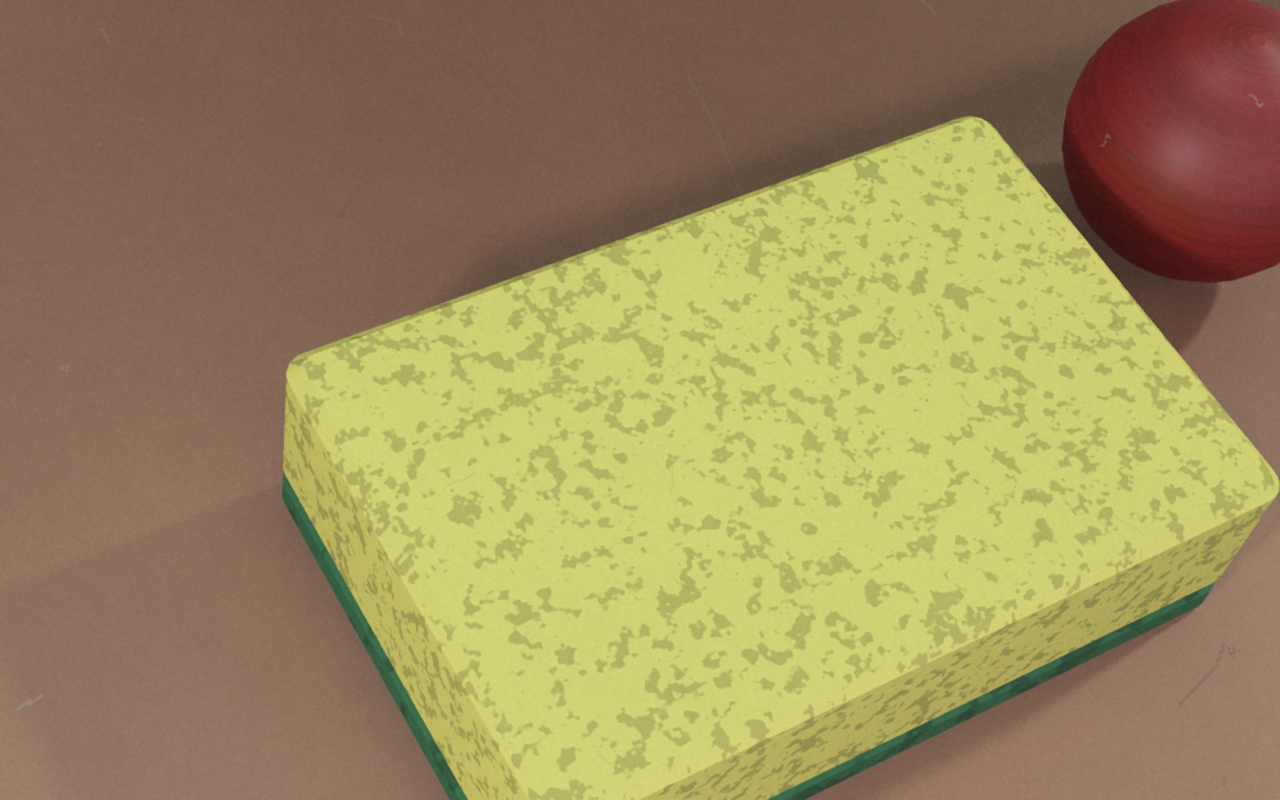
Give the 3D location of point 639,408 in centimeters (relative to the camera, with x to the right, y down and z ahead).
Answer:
(0.0, 0.1, 28.6)

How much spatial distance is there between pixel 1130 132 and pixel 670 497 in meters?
0.096

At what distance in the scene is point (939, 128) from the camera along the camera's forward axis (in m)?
0.323

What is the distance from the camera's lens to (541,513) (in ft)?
0.903

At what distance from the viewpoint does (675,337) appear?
0.964 ft

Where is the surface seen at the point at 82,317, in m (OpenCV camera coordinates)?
(-0.078, -0.012, 0.319)

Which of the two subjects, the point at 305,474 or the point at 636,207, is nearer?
the point at 305,474

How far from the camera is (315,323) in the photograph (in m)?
0.325

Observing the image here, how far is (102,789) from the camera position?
0.279 meters

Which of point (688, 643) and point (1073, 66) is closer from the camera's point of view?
point (688, 643)

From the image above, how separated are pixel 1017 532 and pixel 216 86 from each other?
0.473 ft

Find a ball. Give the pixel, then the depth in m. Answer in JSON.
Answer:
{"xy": [1182, 140], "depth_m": 0.323}

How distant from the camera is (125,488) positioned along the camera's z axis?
11.98 inches

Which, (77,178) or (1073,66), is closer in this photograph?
(77,178)

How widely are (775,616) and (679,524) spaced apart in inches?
0.65

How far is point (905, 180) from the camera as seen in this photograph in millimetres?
316

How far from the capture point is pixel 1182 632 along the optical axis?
316 mm

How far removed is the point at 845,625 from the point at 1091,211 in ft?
0.316
